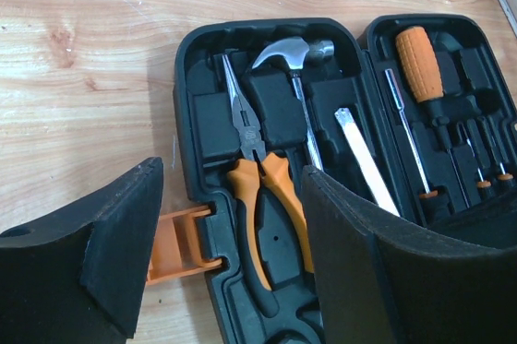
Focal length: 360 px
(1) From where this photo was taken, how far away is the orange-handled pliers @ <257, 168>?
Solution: around 225 mm
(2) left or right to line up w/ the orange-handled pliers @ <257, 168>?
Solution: right
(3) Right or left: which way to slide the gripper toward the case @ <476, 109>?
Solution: right
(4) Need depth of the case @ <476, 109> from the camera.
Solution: around 318 mm
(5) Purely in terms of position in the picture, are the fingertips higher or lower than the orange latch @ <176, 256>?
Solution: higher
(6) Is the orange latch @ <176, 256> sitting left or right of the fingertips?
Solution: left
